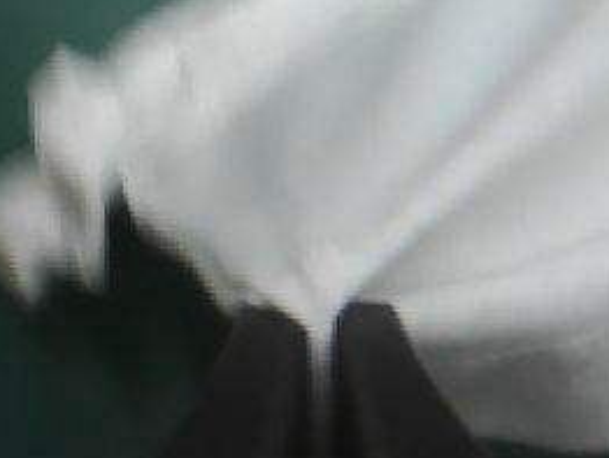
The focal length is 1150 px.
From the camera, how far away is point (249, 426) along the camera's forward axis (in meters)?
0.093

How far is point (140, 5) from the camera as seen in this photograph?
0.551 meters

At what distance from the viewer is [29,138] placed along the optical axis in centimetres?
52.5

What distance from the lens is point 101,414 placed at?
0.471 meters

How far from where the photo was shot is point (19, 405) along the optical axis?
1.563ft

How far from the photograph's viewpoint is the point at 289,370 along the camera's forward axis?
0.334 feet

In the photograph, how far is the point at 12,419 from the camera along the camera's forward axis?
1.558ft

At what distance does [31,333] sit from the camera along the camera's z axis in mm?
486
